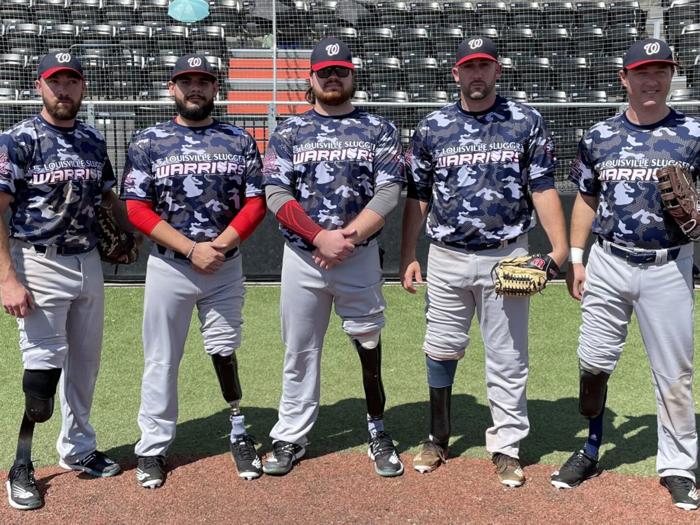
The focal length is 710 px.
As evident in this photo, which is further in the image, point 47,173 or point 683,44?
point 683,44

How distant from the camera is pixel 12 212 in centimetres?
365

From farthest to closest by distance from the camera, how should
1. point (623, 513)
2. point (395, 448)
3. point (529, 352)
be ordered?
point (529, 352) → point (395, 448) → point (623, 513)

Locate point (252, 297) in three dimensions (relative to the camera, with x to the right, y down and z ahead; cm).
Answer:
(-107, 39, 785)

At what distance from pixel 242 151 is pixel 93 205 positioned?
83 cm

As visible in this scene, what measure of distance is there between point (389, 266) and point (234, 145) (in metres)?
4.94

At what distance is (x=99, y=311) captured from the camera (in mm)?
3884

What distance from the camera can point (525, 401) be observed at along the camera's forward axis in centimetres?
378

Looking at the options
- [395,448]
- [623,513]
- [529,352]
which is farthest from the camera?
[529,352]

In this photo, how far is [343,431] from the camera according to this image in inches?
173

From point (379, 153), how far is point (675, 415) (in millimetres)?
1963

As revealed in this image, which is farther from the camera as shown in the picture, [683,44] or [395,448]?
[683,44]

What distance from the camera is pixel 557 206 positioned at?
11.9 ft

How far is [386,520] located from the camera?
3285 mm

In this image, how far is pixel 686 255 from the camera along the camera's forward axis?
3488 millimetres

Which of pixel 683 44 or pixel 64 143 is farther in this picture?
pixel 683 44

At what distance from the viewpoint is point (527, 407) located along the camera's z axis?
4.66m

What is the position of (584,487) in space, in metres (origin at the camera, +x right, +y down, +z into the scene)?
(1.18, 1.13, 3.59)

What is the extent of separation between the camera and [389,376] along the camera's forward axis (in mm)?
5403

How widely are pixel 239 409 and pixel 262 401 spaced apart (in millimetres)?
920

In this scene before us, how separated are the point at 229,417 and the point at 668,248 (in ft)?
9.21

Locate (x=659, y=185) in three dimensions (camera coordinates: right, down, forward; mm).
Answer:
(1415, -352, 3241)

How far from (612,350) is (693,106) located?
6.68 meters
